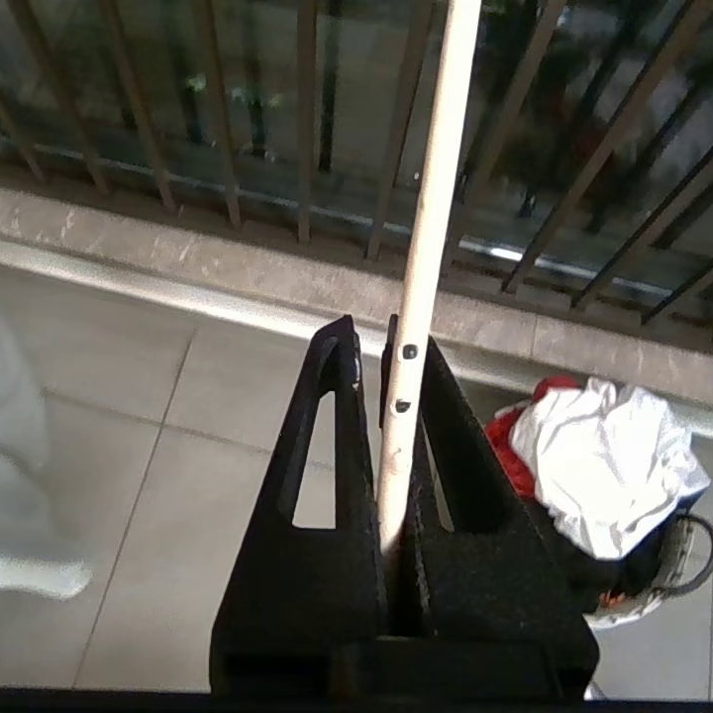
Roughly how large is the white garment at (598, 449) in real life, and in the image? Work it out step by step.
Physical size ≈ 25.6 cm
Endpoints: (550, 390), (659, 523)
Size in the image = sqrt((659 - 550)^2 + (523 - 390)^2) = 172 px
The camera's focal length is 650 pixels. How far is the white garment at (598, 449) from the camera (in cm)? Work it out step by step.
Depth = focal length * physical size / size in the image = 650 * 25.6 / 172 = 96.7 cm
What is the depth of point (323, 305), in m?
1.203
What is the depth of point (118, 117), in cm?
100.4
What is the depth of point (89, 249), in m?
1.241
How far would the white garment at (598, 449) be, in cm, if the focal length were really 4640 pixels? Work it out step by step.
Depth = focal length * physical size / size in the image = 4640 * 25.6 / 172 = 690.6 cm
